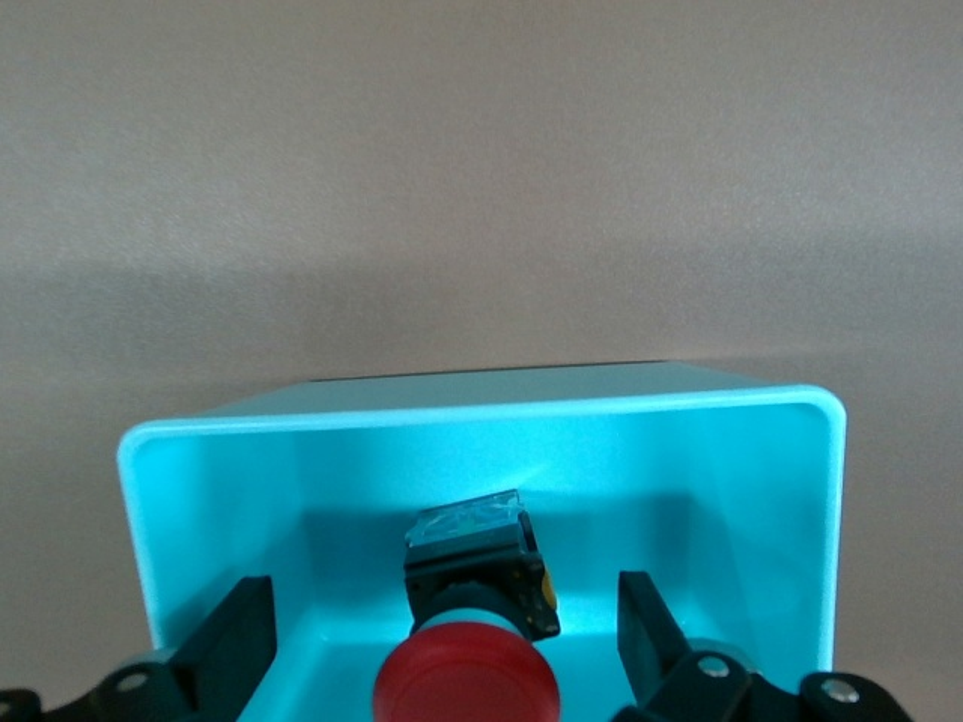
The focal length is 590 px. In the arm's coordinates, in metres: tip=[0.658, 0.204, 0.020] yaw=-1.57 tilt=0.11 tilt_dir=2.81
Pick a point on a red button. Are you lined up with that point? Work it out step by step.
Red button: pixel (468, 685)
Where the gripper would land: (458, 533)
Gap right in the picture: about 0.008 m
Gap up in the picture: about 0.009 m (as if seen from straight overhead; perspective puts the point's pixel below the landing spot)
Picture right, in the arm's axes = (cos(yaw), sin(yaw)) = (cos(-1.57), sin(-1.57)) = (0.001, -1.000)
Picture up, in the arm's axes = (-sin(yaw), cos(yaw)) = (1.000, 0.001)
Move = gap right * picture right + gap up * picture up = 0.008 * (0.001, -1.000) + 0.009 * (1.000, 0.001) = (0.009, -0.008) m
Goal = tip + move = (0.658, 0.204) + (0.009, -0.008) = (0.667, 0.196) m
Distance to move = sqrt(0.009^2 + (-0.008)^2) = 0.012 m
Lined up (within 0.02 m)? 0.012 < 0.02, so yes
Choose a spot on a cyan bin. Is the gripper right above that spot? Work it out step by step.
Cyan bin: pixel (783, 498)
Where the gripper would land: (458, 533)
Gap right in the picture: about 0.080 m
Gap up in the picture: about 0.036 m
Picture right, in the arm's axes = (cos(yaw), sin(yaw)) = (cos(-1.57), sin(-1.57)) = (0.001, -1.000)
Picture up, in the arm's axes = (-sin(yaw), cos(yaw)) = (1.000, 0.001)
Move = gap right * picture right + gap up * picture up = 0.080 * (0.001, -1.000) + 0.036 * (1.000, 0.001) = (0.036, -0.080) m
Goal = tip + move = (0.658, 0.204) + (0.036, -0.080) = (0.694, 0.124) m
Distance to move = sqrt(0.036^2 + (-0.080)^2) = 0.088 m
Lined up (within 0.02 m)? 0.088 >= 0.02, so no
